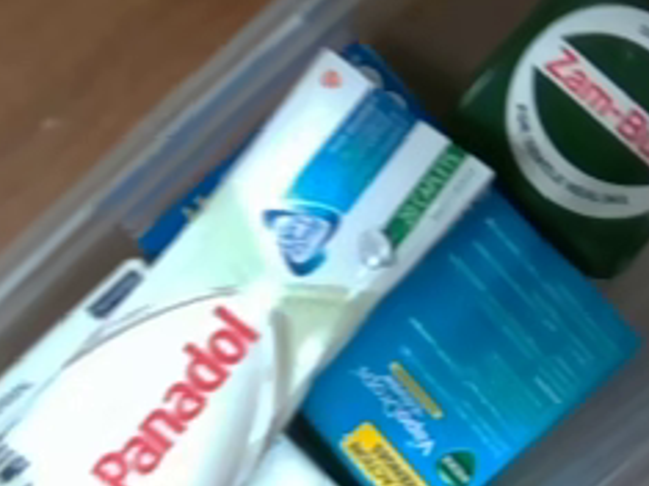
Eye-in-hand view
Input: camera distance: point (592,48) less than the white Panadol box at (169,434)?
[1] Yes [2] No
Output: 2
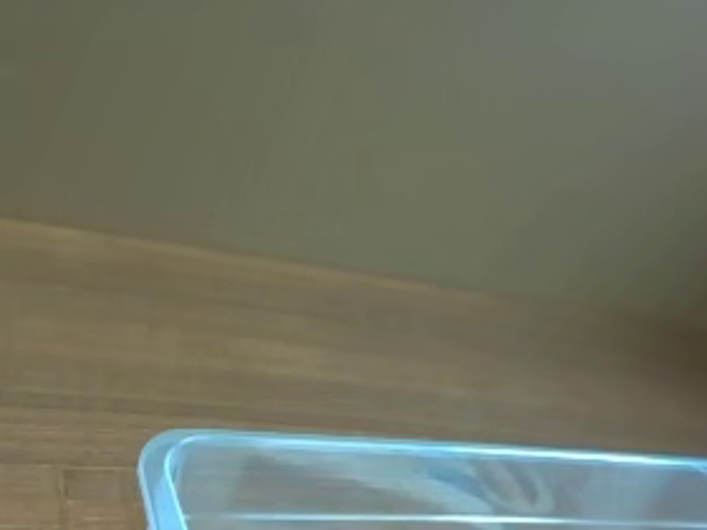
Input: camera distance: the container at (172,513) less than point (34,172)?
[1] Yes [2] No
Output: 1
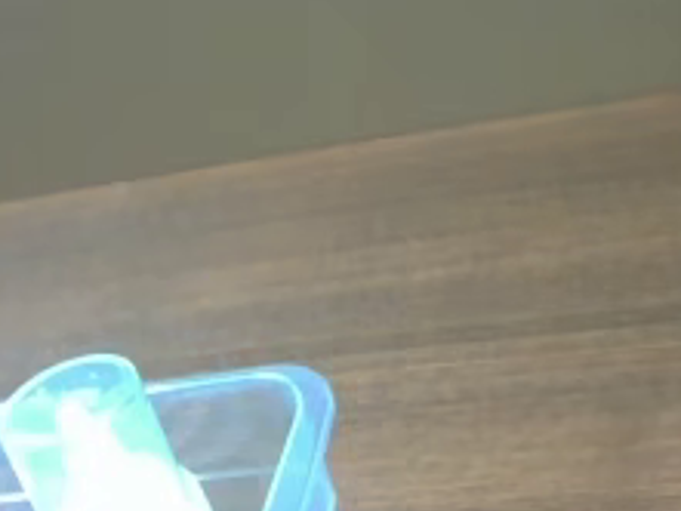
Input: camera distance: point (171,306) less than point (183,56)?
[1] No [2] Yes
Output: 2
